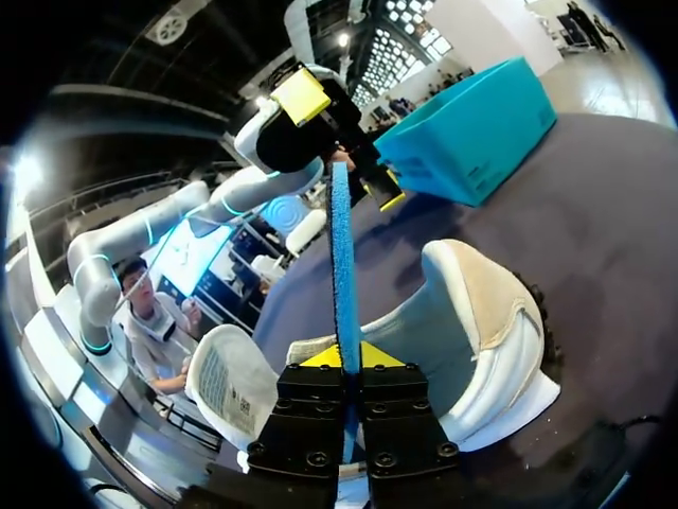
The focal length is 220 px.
Q1. how far away is the spot at pixel (417,252) from the camera in this shot
(Unit: centimetres)
A1. 31.2 cm

Q2. Does the spot at pixel (260,366) appear closer to the camera than the spot at pixel (414,371) in this picture?
A2. no

Q3. Camera-to-spot at pixel (359,87) range in centimetres?
A3. 585.4 cm

Q4. The spot at pixel (387,323) is how far from the camera in centimetres?
A4. 12.7 cm

Q5. Please give distance of the spot at pixel (417,252) from the spot at pixel (387,323). (Unit: centimetres)
A5. 20.4 cm

Q6. From the camera, how far is the spot at pixel (248,244) in centimetres?
A6. 460.0 cm

Q7. What's the distance between the spot at pixel (274,263) and the spot at pixel (248,244) in centimetres?
A7. 114.6 cm

Q8. What distance separates the spot at pixel (274,263) from the camera in centimetres?
A8. 400.1 cm

